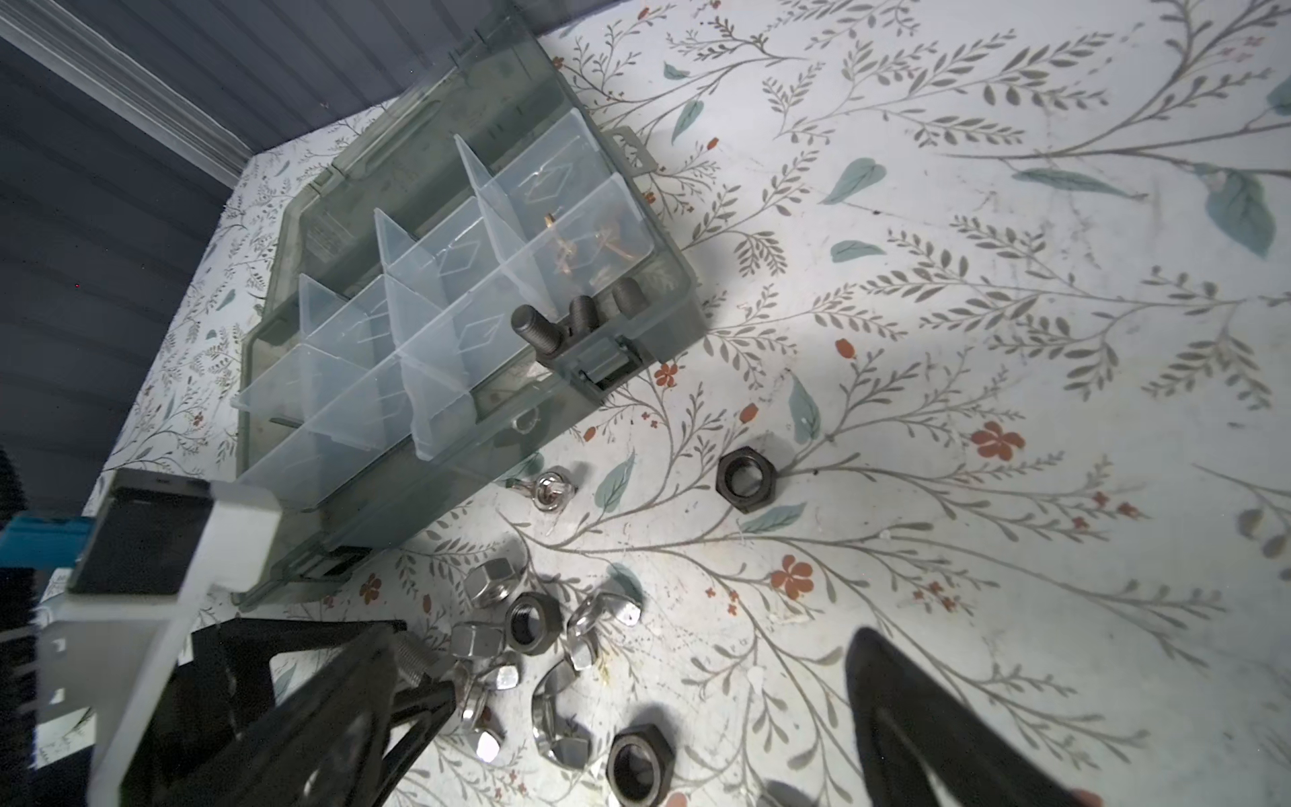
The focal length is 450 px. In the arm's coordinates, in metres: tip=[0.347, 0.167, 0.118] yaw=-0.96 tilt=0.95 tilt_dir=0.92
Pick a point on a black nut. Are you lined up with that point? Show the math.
Black nut: pixel (746, 472)
Going straight down, the gripper lands at: (733, 635)
Error right in the picture ≈ 0.013 m
Error up in the picture ≈ 0.062 m
Picture right, in the arm's axes = (cos(yaw), sin(yaw)) = (cos(-0.96), sin(-0.96)) = (0.574, -0.819)
Picture up, in the arm's axes = (-sin(yaw), cos(yaw)) = (0.819, 0.574)
Move = error right × picture right + error up × picture up = 0.013 × (0.574, -0.819) + 0.062 × (0.819, 0.574) = (0.058, 0.025) m
Target = tip + move = (0.347, 0.167) + (0.058, 0.025) = (0.405, 0.192) m
Distance to move = √(0.058² + 0.025²) = 0.063 m
Lined up (within 0.02 m)? 0.063 ≥ 0.02, so no
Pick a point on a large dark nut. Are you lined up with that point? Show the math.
Large dark nut: pixel (639, 766)
Going straight down, the gripper lands at: (733, 635)
Error right in the picture ≈ -0.042 m
Error up in the picture ≈ -0.046 m
Picture right, in the arm's axes = (cos(yaw), sin(yaw)) = (cos(-0.96), sin(-0.96)) = (0.574, -0.819)
Picture up, in the arm's axes = (-sin(yaw), cos(yaw)) = (0.819, 0.574)
Move = error right × picture right + error up × picture up = -0.042 × (0.574, -0.819) + (-0.046) × (0.819, 0.574) = (-0.062, 0.008) m
Target = tip + move = (0.347, 0.167) + (-0.062, 0.008) = (0.285, 0.175) m
Distance to move = √((-0.062)² + 0.008²) = 0.063 m
Lined up (within 0.02 m)? 0.063 ≥ 0.02, so no
